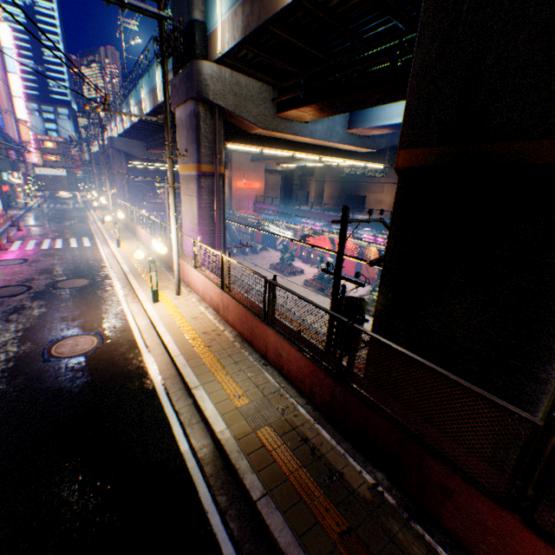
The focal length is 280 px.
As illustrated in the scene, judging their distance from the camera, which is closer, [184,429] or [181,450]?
[181,450]

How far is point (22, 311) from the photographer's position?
948cm

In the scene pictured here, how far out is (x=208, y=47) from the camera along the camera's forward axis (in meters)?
12.4

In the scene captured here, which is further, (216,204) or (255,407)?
(216,204)

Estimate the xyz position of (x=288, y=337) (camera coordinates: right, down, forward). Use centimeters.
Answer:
(24, 134, 619)

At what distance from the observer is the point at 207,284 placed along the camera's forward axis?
9.95 metres

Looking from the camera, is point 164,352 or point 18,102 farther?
point 18,102

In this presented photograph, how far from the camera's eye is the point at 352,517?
389 centimetres

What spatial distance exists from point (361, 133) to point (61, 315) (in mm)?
18617

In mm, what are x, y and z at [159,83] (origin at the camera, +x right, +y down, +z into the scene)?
(-8005, -13107, 18766)

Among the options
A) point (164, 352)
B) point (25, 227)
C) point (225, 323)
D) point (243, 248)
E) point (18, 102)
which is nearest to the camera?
point (164, 352)

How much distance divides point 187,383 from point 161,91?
800 inches

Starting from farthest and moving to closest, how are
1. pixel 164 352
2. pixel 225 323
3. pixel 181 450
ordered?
1. pixel 225 323
2. pixel 164 352
3. pixel 181 450

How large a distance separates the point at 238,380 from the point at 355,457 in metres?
2.91

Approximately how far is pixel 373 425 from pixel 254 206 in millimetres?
48836

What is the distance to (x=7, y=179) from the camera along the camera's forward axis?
34594 mm

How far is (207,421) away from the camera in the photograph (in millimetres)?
5402

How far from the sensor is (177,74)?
45.5ft

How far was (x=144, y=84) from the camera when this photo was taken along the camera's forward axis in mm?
22016

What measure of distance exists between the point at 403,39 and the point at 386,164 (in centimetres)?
1525

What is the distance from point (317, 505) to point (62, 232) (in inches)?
1045

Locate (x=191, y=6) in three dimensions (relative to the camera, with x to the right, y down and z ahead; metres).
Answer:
(-3.68, -11.55, 11.83)

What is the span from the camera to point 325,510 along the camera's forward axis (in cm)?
395
